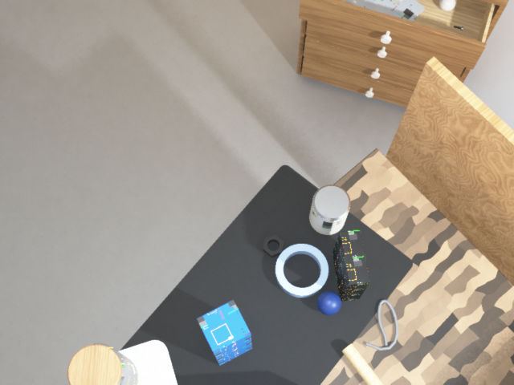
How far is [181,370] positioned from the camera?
4.741 feet

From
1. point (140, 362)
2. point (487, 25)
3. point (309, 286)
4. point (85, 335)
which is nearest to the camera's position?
point (140, 362)

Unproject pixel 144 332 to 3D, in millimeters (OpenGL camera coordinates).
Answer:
(-223, -277, -1469)

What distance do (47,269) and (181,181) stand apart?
507 millimetres

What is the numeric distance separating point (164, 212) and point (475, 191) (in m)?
1.141

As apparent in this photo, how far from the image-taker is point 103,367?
107.8 cm

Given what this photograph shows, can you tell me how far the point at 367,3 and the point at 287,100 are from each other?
0.596 m

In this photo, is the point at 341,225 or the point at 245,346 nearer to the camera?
the point at 245,346

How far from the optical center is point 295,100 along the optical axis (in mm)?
2532

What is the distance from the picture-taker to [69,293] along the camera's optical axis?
2.321 metres

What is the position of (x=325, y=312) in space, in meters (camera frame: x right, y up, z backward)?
(0.134, -0.234, -1.447)

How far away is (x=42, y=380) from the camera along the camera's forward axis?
7.338ft

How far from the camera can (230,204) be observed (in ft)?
7.916

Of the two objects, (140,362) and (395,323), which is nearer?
(140,362)

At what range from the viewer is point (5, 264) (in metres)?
2.353

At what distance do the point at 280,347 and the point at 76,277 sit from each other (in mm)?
1073

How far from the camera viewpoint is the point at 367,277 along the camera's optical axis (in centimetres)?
134.0
